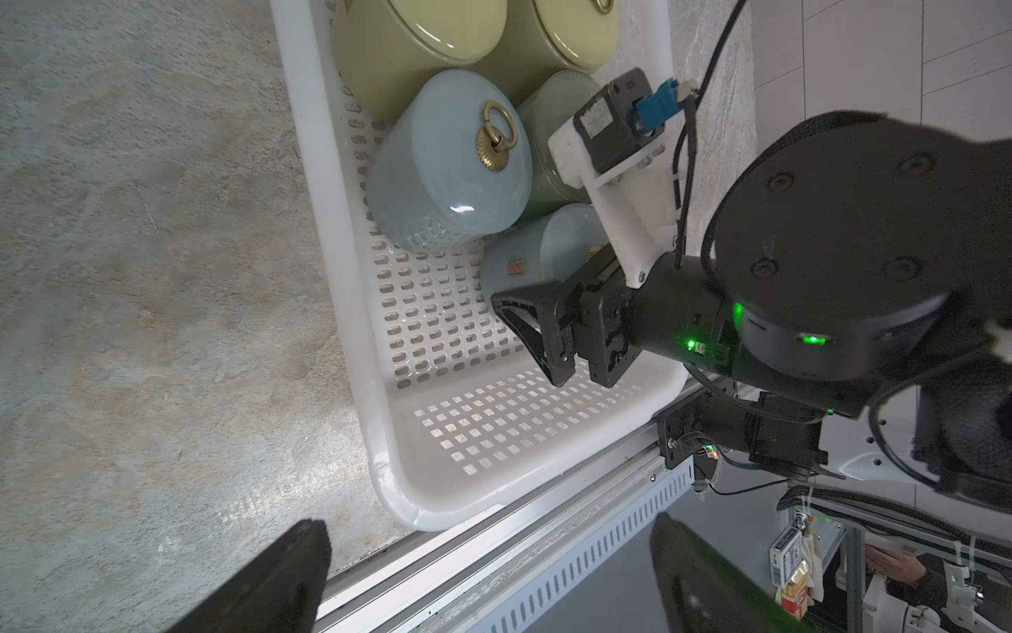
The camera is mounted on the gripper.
The estimated distance from the pale blue tea canister @ (538, 254) to the blue ringed canister @ (449, 159) is 9 centimetres.
The breadth of the blue ringed canister @ (449, 159) is about 8 centimetres.
Of the pale blue tea canister @ (538, 254) and the blue ringed canister @ (449, 159), the one sitting further away is the pale blue tea canister.
